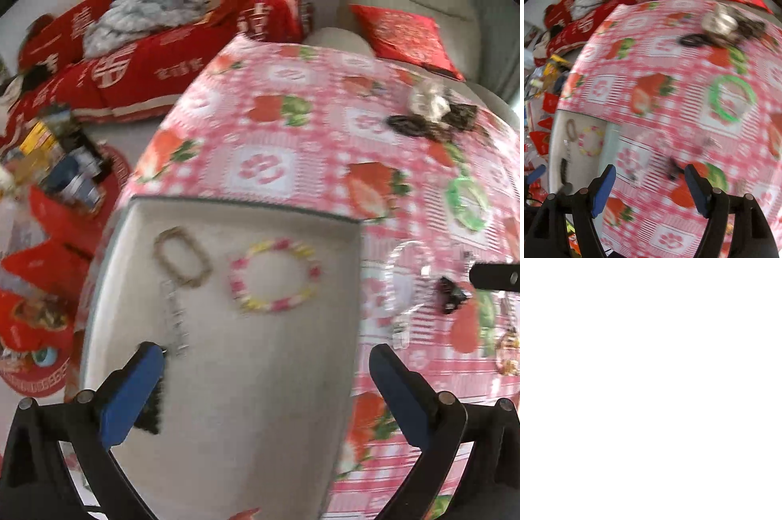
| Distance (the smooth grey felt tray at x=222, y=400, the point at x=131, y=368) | 11.6 cm |
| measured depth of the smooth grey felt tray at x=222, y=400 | 17.0 cm |
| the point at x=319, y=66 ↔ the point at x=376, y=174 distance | 29.1 cm |
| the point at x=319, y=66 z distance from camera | 35.3 cm |
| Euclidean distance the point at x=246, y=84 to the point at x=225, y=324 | 36.5 cm |
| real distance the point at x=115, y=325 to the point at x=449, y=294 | 32.4 cm |
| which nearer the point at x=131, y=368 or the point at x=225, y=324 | the point at x=131, y=368 |
